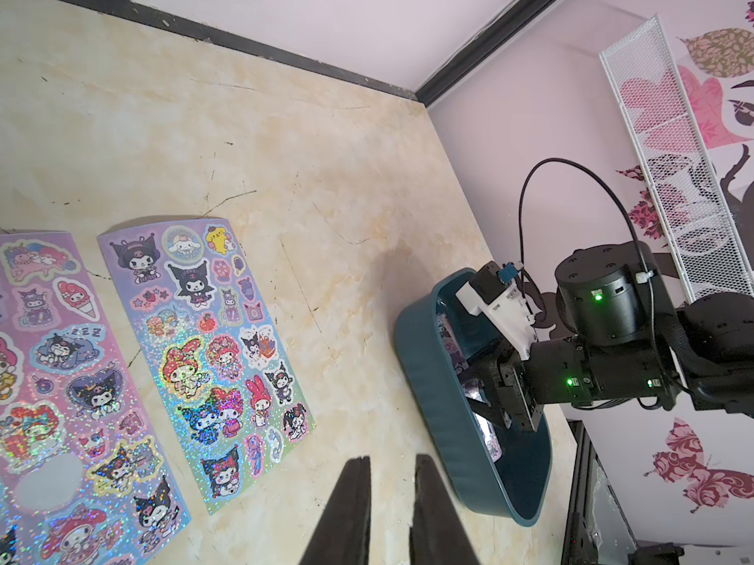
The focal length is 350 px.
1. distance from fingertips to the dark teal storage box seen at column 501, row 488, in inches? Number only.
11.1
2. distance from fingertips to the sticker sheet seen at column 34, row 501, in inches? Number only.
6.7
